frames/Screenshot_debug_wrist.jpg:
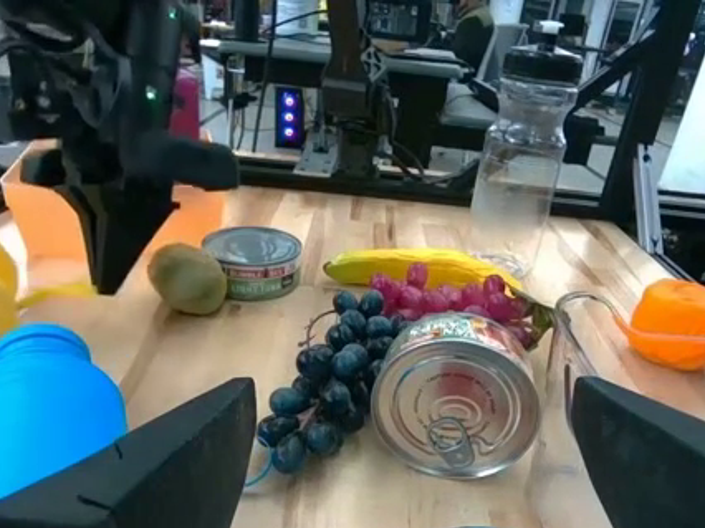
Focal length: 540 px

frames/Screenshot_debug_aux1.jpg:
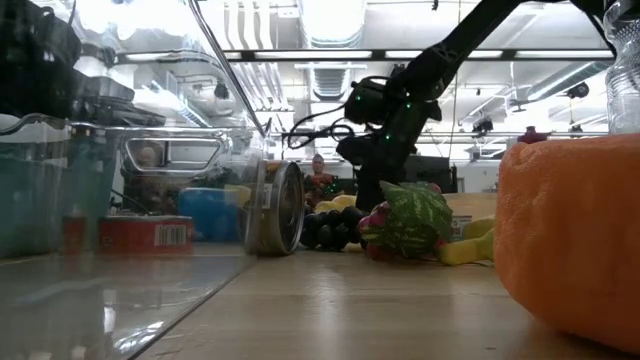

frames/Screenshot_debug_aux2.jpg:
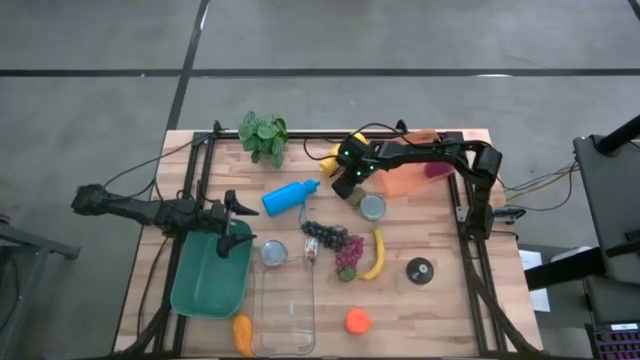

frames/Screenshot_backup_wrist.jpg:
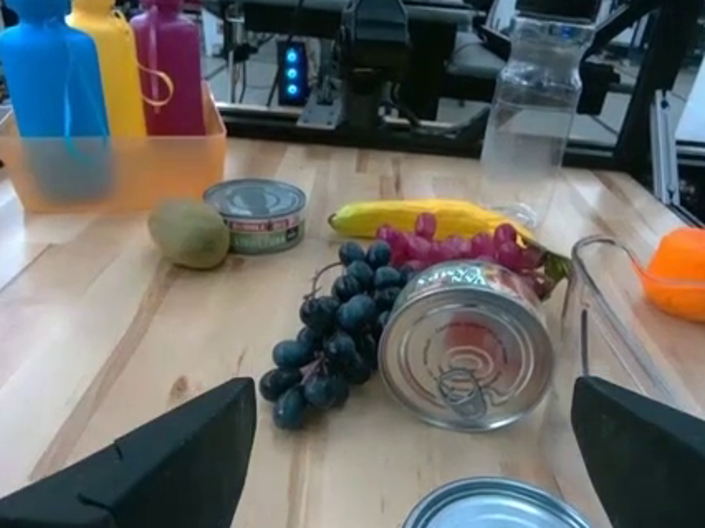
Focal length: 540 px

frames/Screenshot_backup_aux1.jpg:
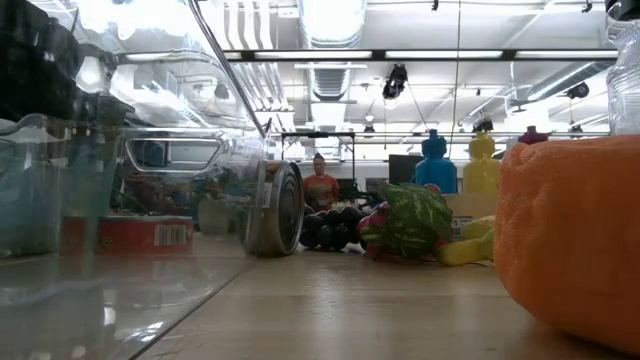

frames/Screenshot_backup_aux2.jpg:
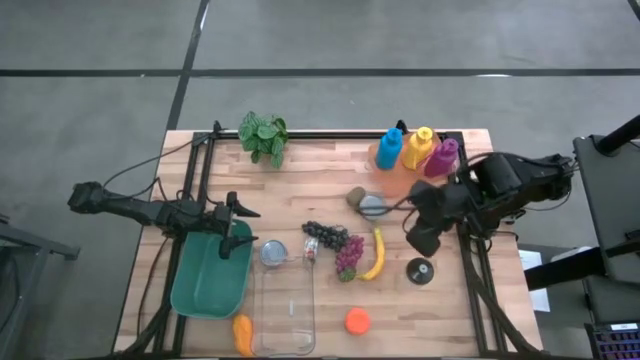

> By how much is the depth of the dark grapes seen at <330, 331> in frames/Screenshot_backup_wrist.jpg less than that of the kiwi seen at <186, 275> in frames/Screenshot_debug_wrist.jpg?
3.6 inches
